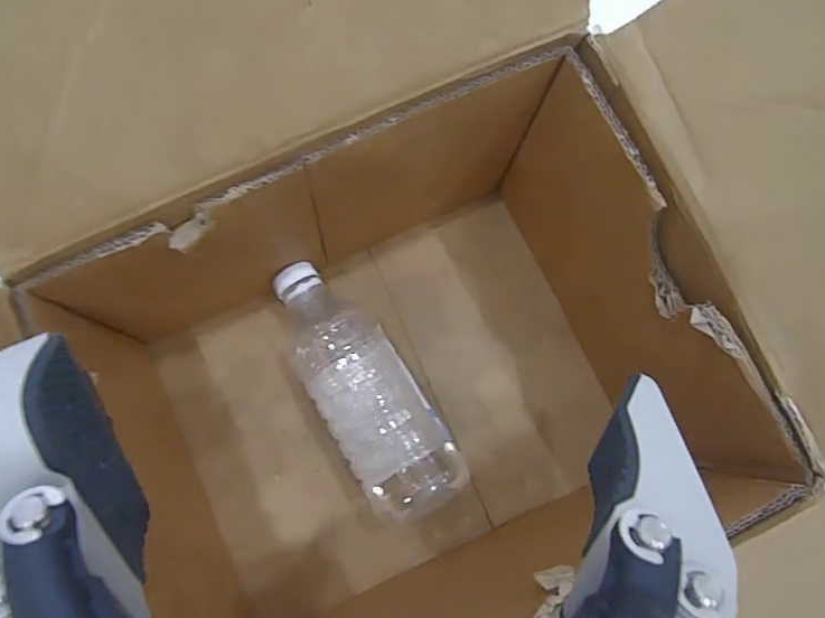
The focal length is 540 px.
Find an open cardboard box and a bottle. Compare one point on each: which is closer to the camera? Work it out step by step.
Open cardboard box: pixel (191, 38), depth ≈ 21.1 cm
Bottle: pixel (375, 417), depth ≈ 35.0 cm
Comparison: 21.1 < 35.0
Closer to the camera: open cardboard box
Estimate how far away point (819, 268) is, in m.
0.224
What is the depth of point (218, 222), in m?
0.271
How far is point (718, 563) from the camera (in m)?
0.085
